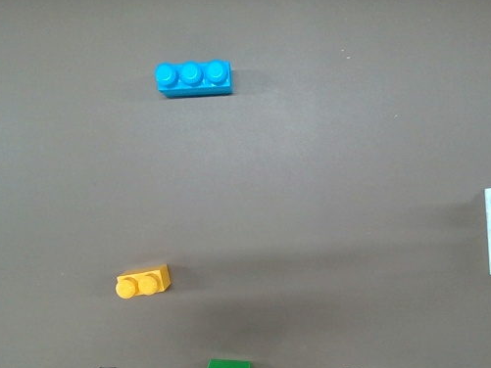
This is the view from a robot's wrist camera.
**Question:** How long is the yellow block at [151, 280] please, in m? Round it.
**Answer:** 0.07 m or so.

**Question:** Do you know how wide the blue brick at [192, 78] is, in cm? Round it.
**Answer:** About 4 cm across.

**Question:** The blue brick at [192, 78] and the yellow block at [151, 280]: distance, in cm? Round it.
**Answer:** My estimate is 27 cm.

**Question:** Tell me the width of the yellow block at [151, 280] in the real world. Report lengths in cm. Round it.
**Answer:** Approximately 3 cm.

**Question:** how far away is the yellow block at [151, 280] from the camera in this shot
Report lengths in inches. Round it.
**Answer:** It's 20 in away.

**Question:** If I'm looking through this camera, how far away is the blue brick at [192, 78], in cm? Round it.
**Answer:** About 48 cm from the camera.

